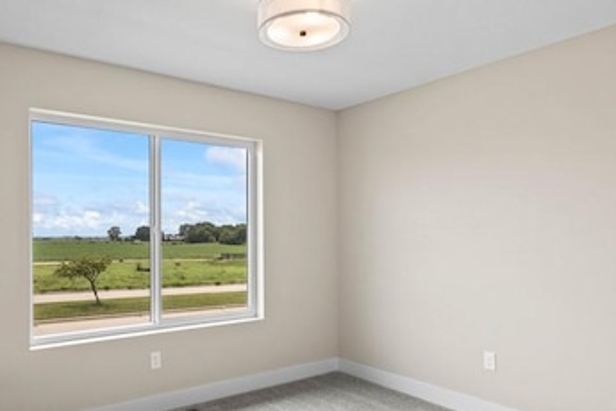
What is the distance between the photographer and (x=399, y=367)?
4.30 metres

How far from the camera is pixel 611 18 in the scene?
10.3 ft

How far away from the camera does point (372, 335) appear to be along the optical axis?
453 cm

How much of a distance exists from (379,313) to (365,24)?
2489 mm

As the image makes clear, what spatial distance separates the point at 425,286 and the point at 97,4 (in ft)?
10.1

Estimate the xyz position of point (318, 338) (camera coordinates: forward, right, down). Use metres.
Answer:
(4.71, 0.07, 1.25)

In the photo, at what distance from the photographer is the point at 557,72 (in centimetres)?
347

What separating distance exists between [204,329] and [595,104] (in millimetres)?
3034

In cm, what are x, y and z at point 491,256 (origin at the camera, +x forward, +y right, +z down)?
(377, 127, 37)

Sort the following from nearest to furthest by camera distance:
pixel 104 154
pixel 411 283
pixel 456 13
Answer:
1. pixel 456 13
2. pixel 104 154
3. pixel 411 283

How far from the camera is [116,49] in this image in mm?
3182

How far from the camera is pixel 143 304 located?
373 centimetres

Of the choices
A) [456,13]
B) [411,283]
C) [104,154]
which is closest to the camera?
[456,13]

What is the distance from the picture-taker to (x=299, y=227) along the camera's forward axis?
462cm

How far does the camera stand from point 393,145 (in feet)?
14.6

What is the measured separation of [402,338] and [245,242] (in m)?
1.55

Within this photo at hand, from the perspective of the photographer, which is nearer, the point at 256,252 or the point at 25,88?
the point at 25,88

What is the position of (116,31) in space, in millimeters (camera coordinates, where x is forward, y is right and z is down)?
(2914, -1144, -1029)

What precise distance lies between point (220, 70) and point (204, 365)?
89.3 inches

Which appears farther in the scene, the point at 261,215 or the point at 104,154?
the point at 261,215

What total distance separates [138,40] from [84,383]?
228 centimetres

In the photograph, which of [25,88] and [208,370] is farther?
[208,370]

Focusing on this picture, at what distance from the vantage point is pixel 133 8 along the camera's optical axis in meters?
2.64
